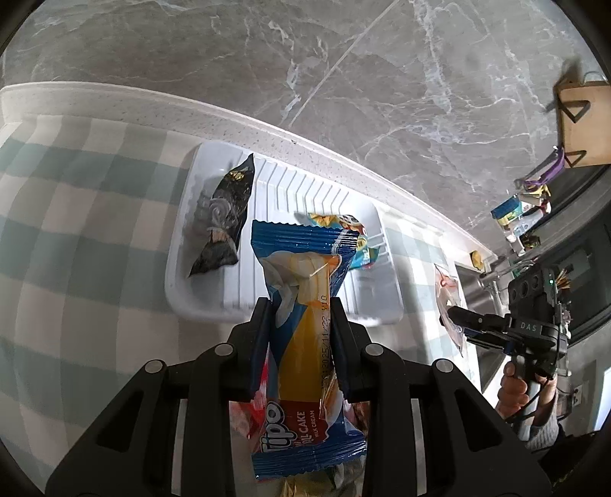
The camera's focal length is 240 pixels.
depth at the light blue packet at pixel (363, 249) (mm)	254
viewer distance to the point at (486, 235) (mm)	675
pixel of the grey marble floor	(306, 57)
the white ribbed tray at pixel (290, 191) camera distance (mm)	301
